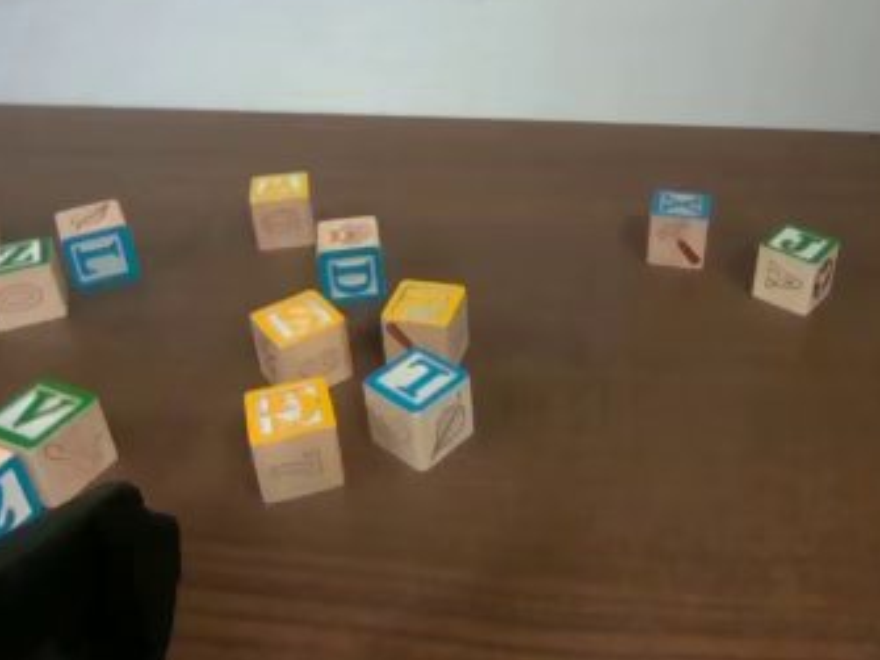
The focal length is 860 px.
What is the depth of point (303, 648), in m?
0.26
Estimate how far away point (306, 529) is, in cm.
30.4
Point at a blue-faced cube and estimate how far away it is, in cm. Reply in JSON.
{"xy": [93, 230], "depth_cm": 42.3}
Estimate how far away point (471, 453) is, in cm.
33.8
